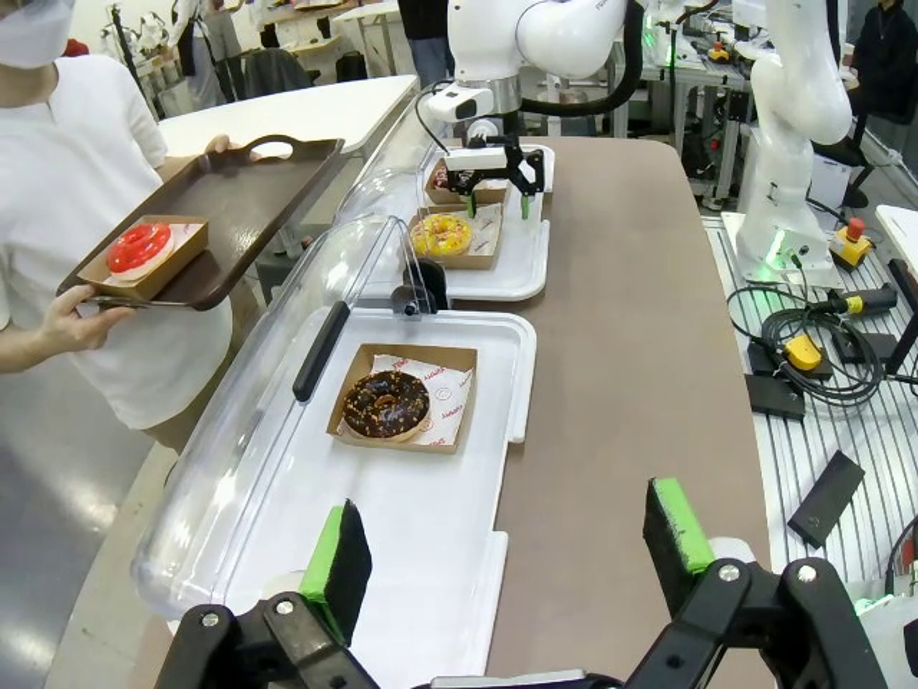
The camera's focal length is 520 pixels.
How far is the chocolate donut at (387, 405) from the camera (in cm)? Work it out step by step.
True size ≈ 8.9 cm
Edge pixels: (346, 399), (427, 411)
Size in pixels = √((427 − 346)² + (411 − 399)²) = 82 px
Distance = focal length × true size / size in pixels = 520 × 8.9 / 82 = 56.4 cm
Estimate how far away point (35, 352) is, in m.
0.467
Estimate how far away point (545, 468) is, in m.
0.507
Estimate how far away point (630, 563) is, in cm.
42.8
